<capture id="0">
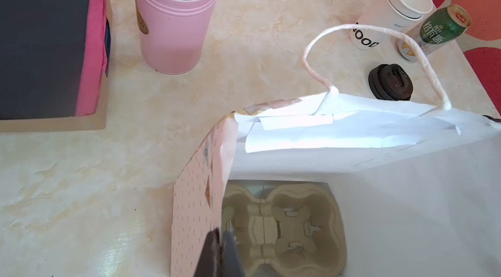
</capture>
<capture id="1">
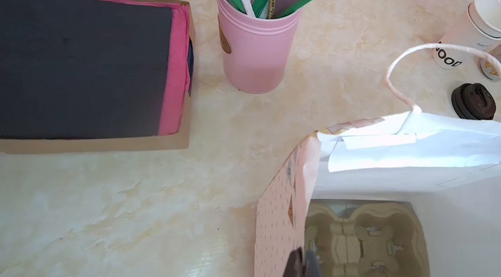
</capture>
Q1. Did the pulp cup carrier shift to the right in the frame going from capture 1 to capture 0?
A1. No

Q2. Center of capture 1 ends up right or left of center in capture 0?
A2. Left

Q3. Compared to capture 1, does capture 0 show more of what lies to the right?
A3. Yes

